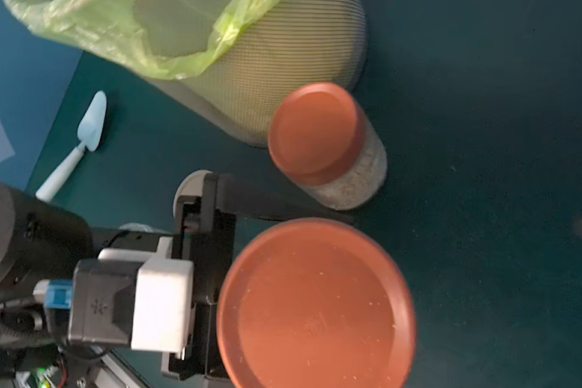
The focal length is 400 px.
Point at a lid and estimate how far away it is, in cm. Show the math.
Pixel: (316, 311)
Edges: (217, 326), (415, 326)
Apparent span = 415 - 217 = 198 px
Real span ~ 7.6 cm
Distance from the camera = focal length * real span / apparent span = 400 * 7.6 / 198 = 15.4 cm
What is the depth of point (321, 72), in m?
0.400
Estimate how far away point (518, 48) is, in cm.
36.8
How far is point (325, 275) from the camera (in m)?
0.159
